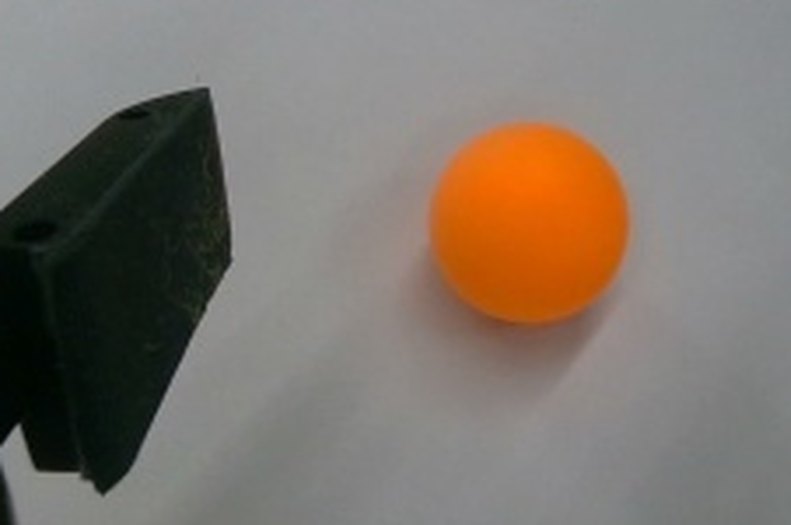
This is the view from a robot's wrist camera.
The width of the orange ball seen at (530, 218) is 0.037m.
